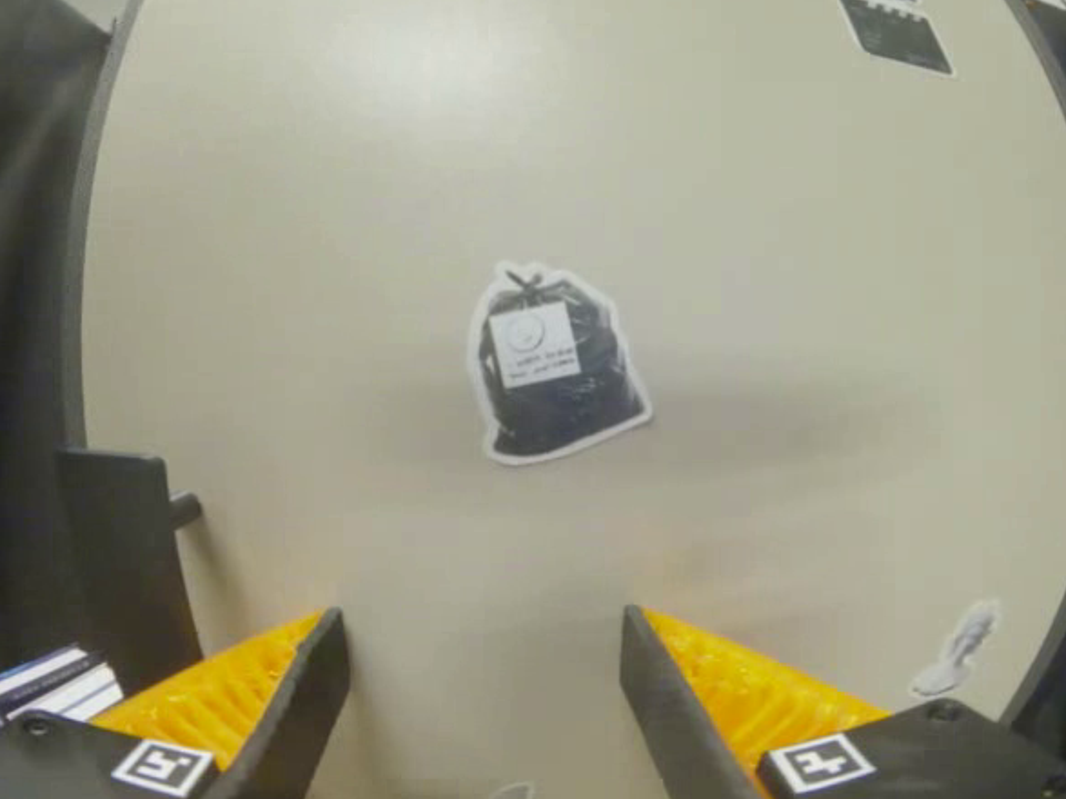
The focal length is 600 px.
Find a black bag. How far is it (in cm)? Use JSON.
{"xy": [556, 409], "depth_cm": 13.3}
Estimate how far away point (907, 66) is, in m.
0.125
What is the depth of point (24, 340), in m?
0.604
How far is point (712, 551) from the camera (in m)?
0.133
